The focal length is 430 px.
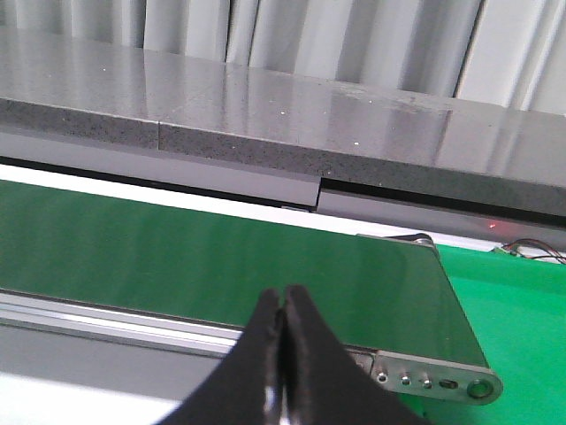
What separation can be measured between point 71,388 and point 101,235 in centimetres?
11.3

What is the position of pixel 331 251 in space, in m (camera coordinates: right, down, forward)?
(0.044, 0.042, 0.377)

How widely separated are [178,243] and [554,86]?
1068mm

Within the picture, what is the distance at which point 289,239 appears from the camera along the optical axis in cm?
38.6

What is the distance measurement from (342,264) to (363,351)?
0.10 meters

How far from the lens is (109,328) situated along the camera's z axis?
0.28 meters

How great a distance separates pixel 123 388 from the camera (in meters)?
0.31

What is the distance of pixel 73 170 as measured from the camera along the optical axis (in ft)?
2.02

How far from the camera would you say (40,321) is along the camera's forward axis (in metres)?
0.28

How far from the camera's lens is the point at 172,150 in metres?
0.57

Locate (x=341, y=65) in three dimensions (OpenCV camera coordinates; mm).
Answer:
(153, -339, 1082)

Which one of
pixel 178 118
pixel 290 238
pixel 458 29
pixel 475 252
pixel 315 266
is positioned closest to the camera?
pixel 315 266

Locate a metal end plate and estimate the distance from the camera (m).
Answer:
(442, 381), 0.275 m

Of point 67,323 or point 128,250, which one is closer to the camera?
point 67,323

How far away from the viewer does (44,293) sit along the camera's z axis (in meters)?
0.28

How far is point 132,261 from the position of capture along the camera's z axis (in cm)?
32.6

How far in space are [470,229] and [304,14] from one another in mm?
713

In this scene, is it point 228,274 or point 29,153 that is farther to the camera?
point 29,153
